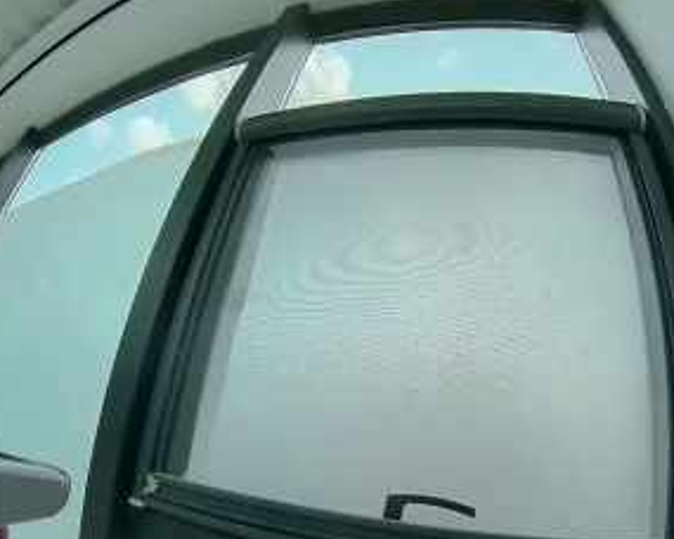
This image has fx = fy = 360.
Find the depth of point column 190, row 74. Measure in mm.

about 1359mm

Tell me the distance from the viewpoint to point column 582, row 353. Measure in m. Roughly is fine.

about 0.47m

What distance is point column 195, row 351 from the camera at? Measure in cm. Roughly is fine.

about 62cm

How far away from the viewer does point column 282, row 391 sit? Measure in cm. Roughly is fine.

about 58cm

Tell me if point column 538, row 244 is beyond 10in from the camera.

yes

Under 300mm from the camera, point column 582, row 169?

no

